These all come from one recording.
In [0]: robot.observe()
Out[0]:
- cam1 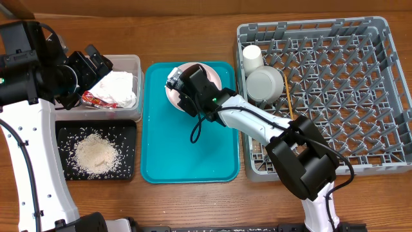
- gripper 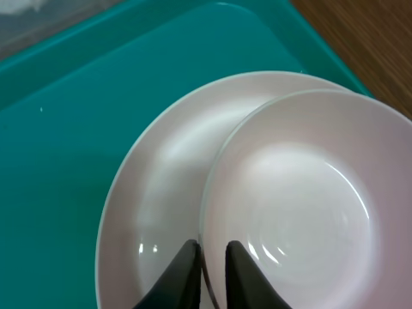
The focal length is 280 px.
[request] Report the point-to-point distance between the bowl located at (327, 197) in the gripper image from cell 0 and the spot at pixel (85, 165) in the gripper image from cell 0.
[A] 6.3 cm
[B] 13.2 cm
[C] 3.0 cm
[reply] [B] 13.2 cm
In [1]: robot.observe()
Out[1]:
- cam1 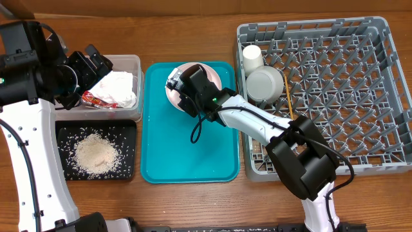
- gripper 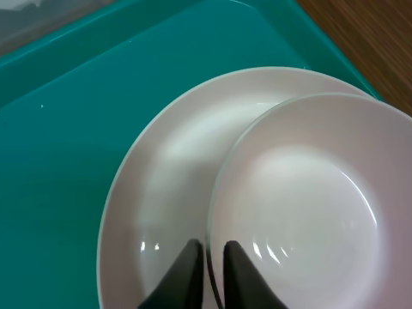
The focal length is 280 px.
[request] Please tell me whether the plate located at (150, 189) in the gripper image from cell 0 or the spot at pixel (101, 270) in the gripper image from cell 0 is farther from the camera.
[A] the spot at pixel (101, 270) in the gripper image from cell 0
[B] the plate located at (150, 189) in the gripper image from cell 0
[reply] [B] the plate located at (150, 189) in the gripper image from cell 0
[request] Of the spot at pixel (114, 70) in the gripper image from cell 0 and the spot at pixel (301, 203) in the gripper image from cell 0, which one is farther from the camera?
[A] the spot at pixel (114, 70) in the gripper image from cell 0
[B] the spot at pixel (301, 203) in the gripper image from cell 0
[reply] [A] the spot at pixel (114, 70) in the gripper image from cell 0
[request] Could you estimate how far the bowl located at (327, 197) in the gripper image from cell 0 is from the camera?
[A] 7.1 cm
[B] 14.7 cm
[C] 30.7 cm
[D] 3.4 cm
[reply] [B] 14.7 cm
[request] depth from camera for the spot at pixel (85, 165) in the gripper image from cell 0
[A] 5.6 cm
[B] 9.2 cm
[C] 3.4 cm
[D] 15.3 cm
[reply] [D] 15.3 cm
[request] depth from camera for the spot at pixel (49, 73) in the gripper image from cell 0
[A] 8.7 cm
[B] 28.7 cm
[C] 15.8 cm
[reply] [C] 15.8 cm
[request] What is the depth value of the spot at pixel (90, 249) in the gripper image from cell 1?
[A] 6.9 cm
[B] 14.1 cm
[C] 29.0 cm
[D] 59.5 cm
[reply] [B] 14.1 cm
